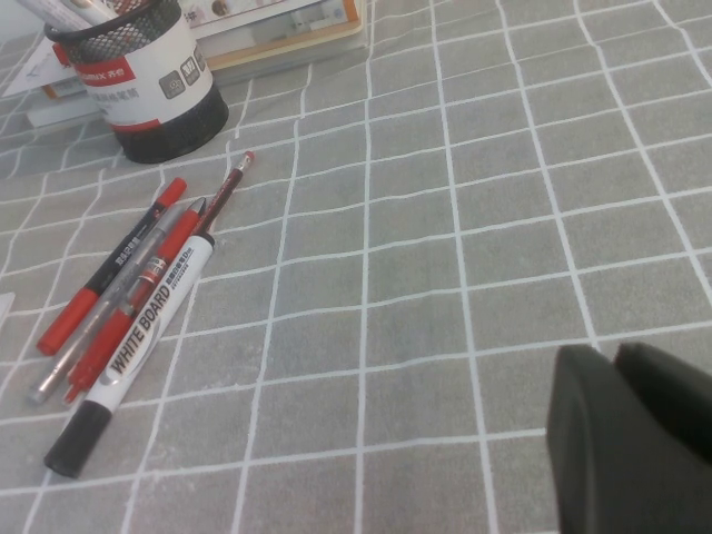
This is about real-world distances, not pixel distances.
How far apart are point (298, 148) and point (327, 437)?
0.22 metres

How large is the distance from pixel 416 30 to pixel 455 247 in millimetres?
248

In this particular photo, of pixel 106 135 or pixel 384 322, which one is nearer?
pixel 384 322

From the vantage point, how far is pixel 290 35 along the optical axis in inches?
20.20

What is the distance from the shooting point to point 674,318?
0.27 metres

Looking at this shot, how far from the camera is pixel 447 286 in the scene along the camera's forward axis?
0.31m

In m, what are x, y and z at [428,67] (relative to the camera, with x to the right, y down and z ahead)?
(0.056, -0.143, 0.465)

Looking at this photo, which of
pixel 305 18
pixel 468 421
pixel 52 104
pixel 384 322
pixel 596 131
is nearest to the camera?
pixel 468 421

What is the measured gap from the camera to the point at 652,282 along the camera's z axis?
28.2 cm

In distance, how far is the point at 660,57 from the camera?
39.5 centimetres

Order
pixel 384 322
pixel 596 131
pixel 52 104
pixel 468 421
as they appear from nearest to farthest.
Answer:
1. pixel 468 421
2. pixel 384 322
3. pixel 596 131
4. pixel 52 104

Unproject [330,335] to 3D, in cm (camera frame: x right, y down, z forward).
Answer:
(-0.8, 2.9, 31.2)

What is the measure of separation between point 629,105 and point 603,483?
34.4 cm

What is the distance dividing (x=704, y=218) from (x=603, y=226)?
0.04 m

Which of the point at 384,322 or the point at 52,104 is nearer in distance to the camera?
the point at 384,322

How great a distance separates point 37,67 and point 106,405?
0.38 metres

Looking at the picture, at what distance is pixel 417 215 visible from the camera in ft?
1.17

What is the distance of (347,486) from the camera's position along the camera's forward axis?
0.837 ft

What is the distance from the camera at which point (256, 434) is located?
0.28 meters

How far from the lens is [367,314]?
0.32m

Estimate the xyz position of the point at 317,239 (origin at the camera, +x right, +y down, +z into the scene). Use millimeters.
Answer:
(-16, -19, 365)

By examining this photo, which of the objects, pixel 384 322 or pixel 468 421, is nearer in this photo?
pixel 468 421

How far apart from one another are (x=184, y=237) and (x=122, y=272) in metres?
0.04
